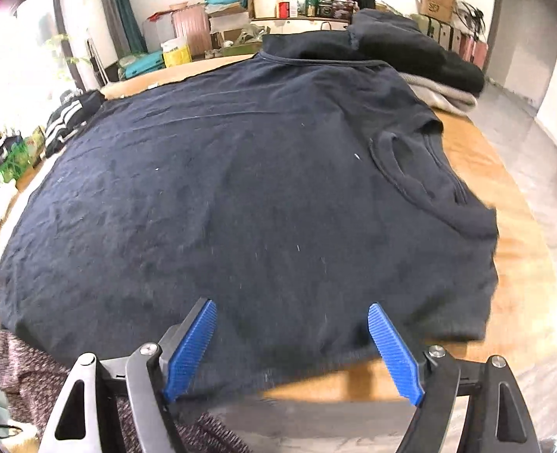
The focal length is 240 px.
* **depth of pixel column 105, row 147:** 29.0 cm
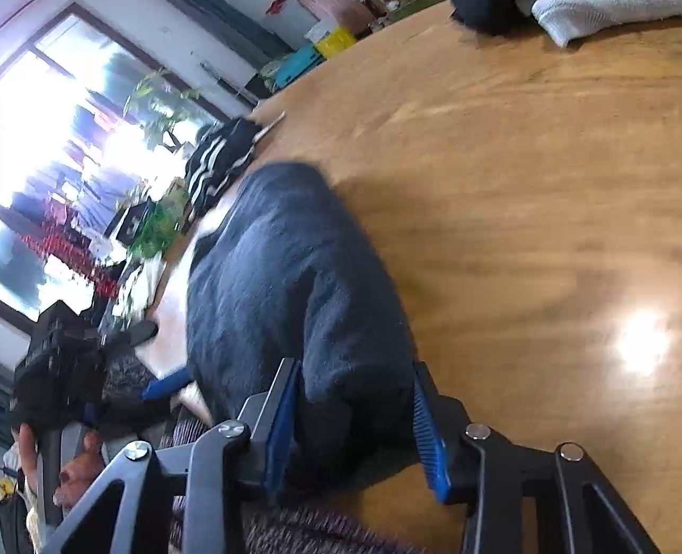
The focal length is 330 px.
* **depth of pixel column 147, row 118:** 210.0 cm
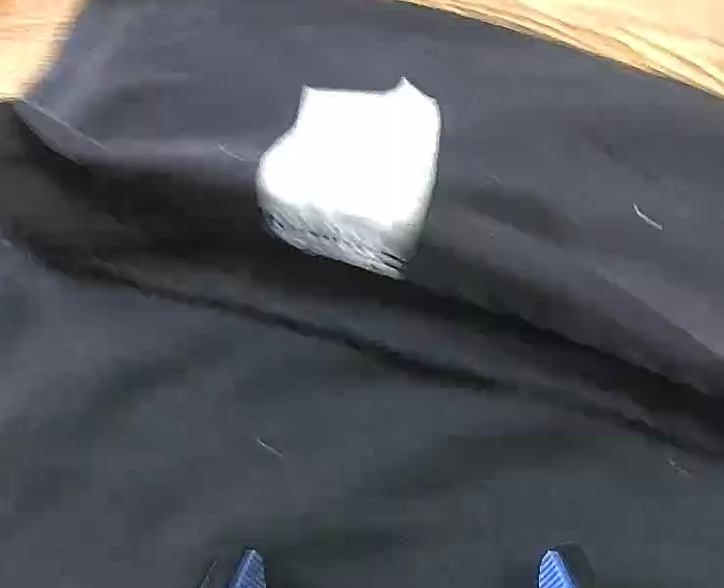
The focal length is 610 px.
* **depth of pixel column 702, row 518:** 12.1 cm
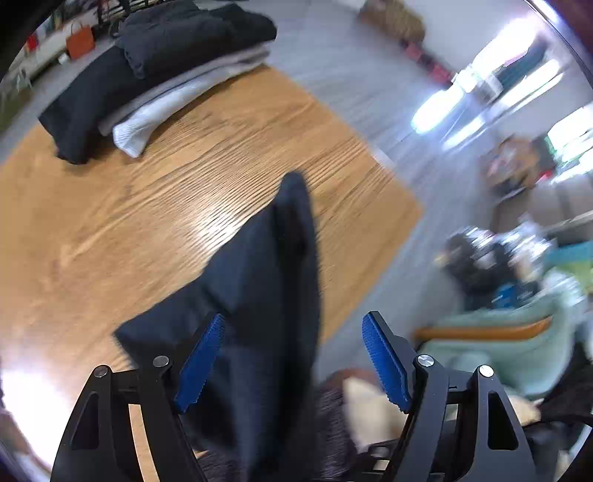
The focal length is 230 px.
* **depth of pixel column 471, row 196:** 107.4 cm
